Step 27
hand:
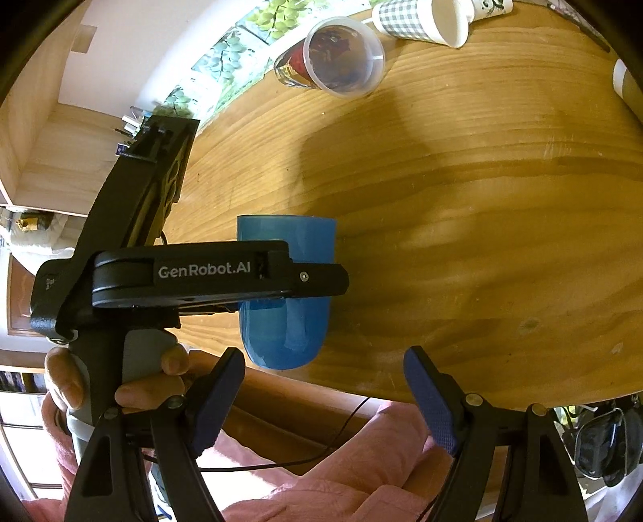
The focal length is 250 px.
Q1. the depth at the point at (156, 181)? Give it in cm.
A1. ~8.4 cm.

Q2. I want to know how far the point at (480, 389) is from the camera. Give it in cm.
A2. ~12.8 cm.

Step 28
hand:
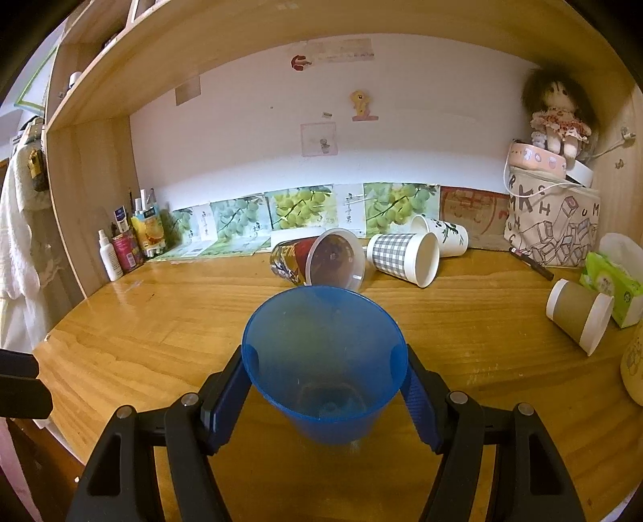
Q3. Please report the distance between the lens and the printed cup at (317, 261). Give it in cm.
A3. ~26.7 cm.

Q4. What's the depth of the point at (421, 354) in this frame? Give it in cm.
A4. ~21.3 cm.

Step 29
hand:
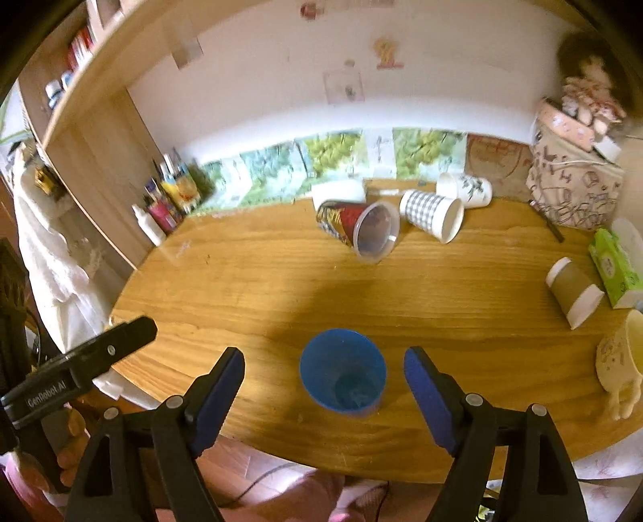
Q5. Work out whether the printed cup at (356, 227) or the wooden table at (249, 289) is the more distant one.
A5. The wooden table.

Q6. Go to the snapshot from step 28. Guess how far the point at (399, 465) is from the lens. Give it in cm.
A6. ~12.7 cm.

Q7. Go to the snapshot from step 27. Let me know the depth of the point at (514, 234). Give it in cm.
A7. ~12.3 cm.

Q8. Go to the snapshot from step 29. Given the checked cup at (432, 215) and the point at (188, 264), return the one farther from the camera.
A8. The point at (188, 264).

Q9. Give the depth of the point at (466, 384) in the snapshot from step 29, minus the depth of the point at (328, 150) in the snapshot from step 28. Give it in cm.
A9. -21.0 cm.

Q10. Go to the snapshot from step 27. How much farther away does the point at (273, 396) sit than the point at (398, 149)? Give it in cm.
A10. ~102.9 cm.

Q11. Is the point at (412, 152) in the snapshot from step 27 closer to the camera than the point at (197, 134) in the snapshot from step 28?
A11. Yes.

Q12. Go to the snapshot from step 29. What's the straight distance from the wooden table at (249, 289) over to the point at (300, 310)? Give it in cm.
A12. ~10.1 cm.

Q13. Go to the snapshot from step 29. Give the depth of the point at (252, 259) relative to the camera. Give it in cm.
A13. ~42.4 cm.

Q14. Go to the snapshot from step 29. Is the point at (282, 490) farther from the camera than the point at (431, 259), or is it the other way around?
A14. The point at (282, 490).

